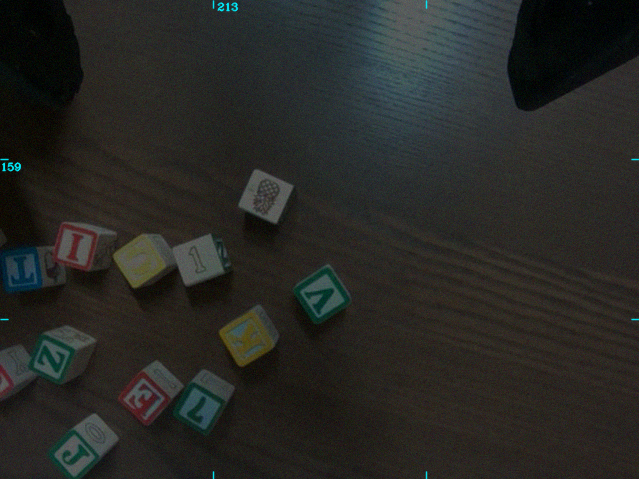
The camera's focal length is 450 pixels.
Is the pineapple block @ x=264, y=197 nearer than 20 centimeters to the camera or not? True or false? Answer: False.
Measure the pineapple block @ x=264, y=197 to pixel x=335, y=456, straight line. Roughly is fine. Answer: 20 centimeters.
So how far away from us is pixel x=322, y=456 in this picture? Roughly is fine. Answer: 34 centimeters.
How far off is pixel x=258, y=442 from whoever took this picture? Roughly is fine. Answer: 34 centimeters.
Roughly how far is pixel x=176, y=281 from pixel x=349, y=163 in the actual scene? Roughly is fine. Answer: 16 centimeters.
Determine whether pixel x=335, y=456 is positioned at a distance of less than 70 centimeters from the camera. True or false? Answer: True.
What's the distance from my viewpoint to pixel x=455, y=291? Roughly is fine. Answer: 34 centimeters.
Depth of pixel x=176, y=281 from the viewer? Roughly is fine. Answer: 34 centimeters.
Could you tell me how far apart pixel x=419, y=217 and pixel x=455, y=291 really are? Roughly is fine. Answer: 6 centimeters.
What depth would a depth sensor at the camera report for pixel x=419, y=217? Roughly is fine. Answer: 34 centimeters.
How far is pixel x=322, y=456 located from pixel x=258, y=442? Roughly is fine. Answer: 5 centimeters.
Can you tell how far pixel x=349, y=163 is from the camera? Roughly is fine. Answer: 34 centimeters.
